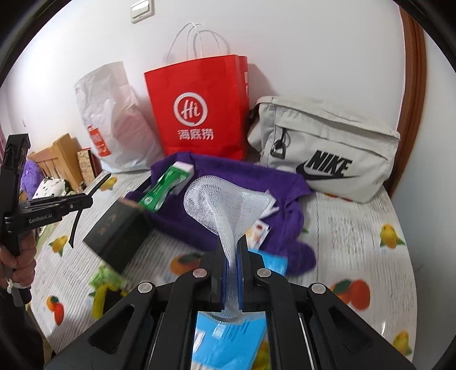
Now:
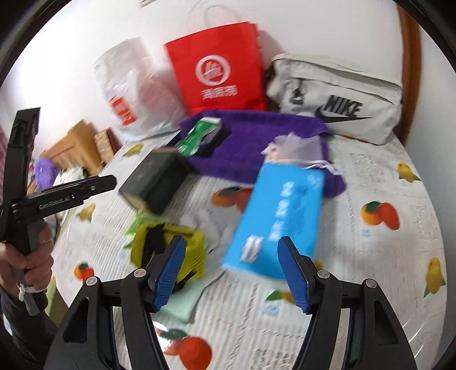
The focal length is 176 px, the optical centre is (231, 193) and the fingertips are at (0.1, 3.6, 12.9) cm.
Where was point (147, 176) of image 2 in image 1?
[110, 231]
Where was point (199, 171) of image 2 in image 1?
[162, 229]
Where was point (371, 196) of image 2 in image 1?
[344, 273]
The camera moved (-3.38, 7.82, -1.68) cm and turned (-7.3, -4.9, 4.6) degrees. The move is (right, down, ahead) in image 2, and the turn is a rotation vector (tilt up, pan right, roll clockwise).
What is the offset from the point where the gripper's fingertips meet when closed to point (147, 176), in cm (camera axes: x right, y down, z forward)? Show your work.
In image 1: (110, 231)
Lens distortion: too large to triangulate
Estimated depth ≈ 26.9 cm
Right of the camera ≈ -14.1 cm
Down from the camera ≈ -2.8 cm
Offset = (right, down, depth) - fingertips = (-14.1, -2.8, 26.9) - (0.1, 3.6, 12.9) = (-14.2, -6.4, 14.0) cm
Between the fingers? no
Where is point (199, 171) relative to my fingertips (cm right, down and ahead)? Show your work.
In image 1: (162, 229)
Lens distortion: too large to triangulate
Estimated depth ≈ 33.0 cm
Right of the camera ≈ -6.3 cm
Down from the camera ≈ -4.3 cm
Offset = (right, down, depth) - fingertips = (-6.3, -4.3, 33.0) - (0.1, 3.6, 12.9) = (-6.4, -7.9, 20.1) cm
Between the fingers? no
